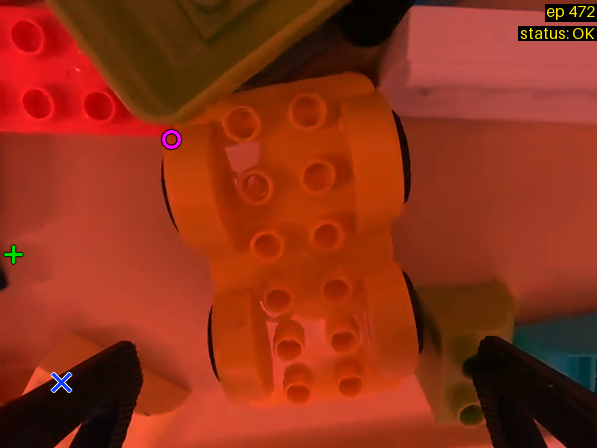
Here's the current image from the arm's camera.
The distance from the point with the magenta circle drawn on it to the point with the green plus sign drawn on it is three inches.
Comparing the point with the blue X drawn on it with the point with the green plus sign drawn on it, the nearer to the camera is the point with the blue X drawn on it.
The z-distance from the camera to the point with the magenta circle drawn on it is three inches.
